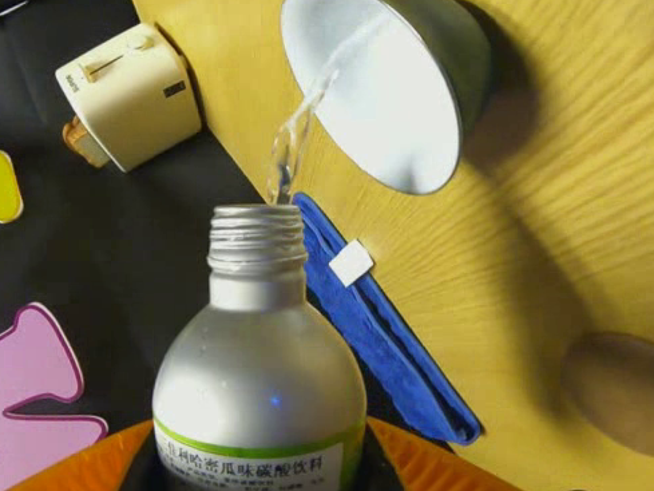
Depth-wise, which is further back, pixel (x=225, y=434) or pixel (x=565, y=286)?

pixel (x=565, y=286)

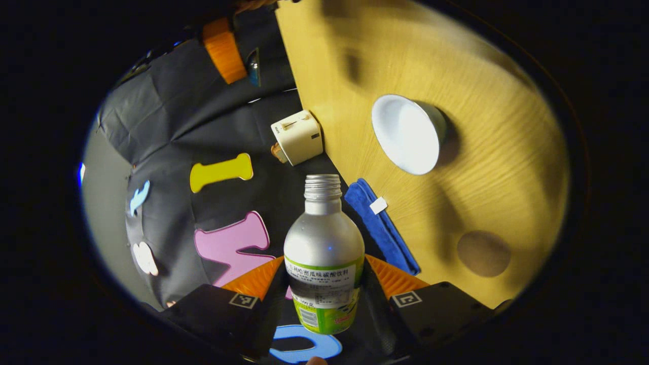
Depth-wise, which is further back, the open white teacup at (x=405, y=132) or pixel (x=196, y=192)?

pixel (x=196, y=192)

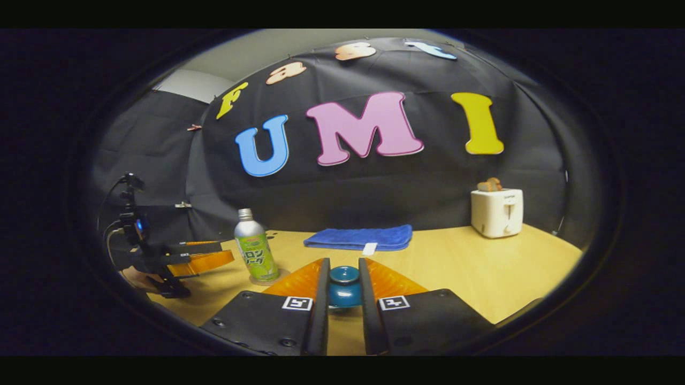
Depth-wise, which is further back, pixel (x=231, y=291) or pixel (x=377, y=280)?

pixel (x=231, y=291)

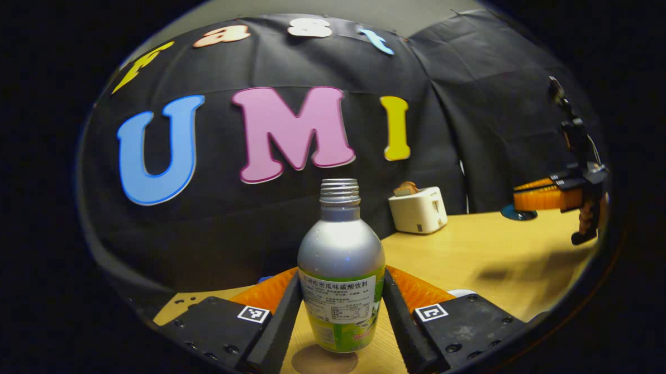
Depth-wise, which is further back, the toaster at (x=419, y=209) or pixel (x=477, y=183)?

pixel (x=477, y=183)

